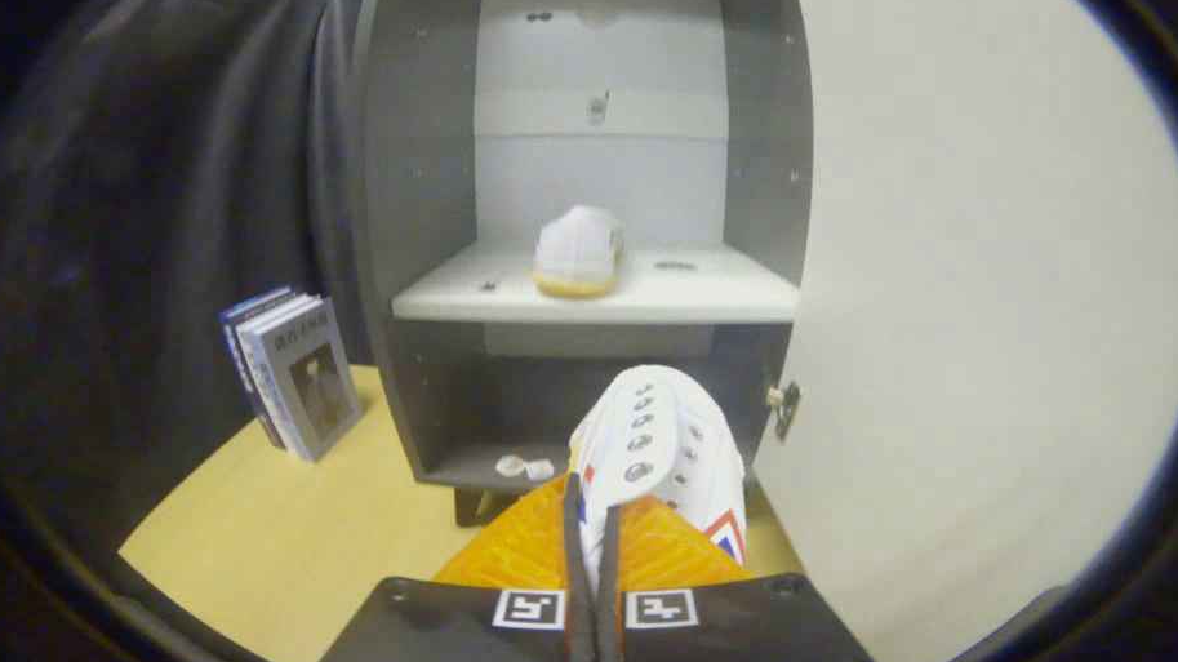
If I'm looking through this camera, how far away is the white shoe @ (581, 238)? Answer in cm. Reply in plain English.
Seen from the camera, the white shoe @ (581, 238) lies at a depth of 30.3 cm.
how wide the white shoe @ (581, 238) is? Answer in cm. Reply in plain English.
For the white shoe @ (581, 238), the width is 6.5 cm.
